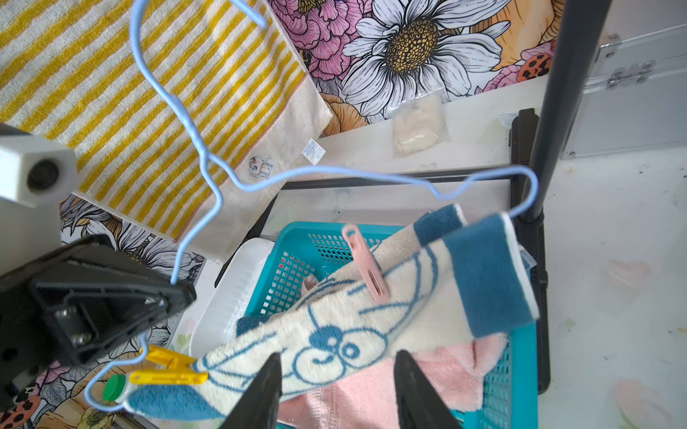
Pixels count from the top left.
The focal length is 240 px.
If you faced the camera, which of your ears, left or right, would be farther from the cream-and-blue towel at pixel (452, 267)?
Right.
Using clock directions with 12 straight ahead, is the yellow clothespin at pixel (177, 374) nearer 9 o'clock or 3 o'clock for someone in front of the camera facing it?
3 o'clock.
From the camera's view, can you rule out the pink clothespin at pixel (363, 260) being to the right of the yellow clothespin at pixel (177, 374)?
No.
